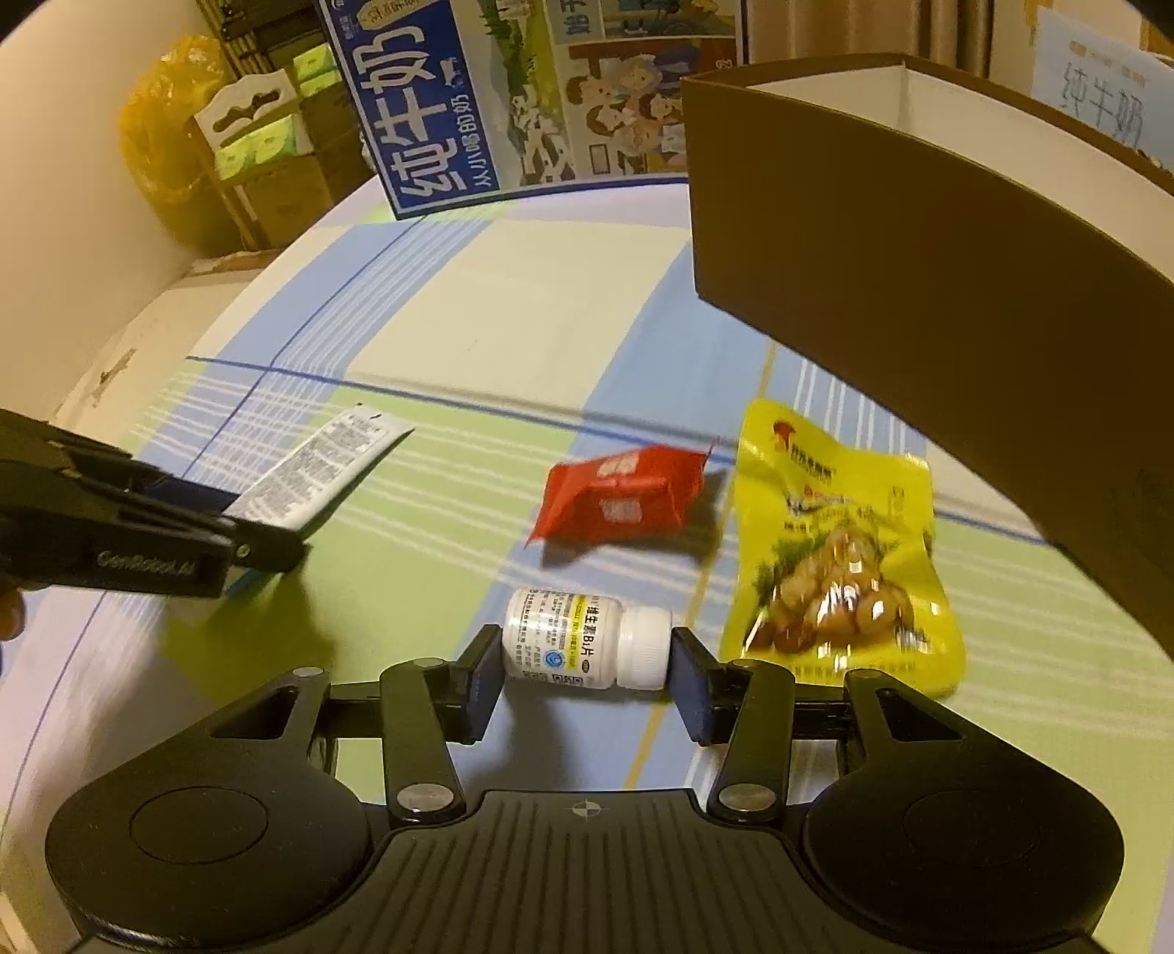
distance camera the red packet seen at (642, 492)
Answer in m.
About 0.174 m.
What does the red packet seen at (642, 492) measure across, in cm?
About 2.9 cm.
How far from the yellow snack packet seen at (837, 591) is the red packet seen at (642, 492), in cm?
About 6.9 cm.
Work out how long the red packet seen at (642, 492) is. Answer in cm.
About 5.7 cm.
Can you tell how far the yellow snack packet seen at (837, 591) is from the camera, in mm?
About 155 mm.
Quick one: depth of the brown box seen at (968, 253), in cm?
About 13.1 cm.
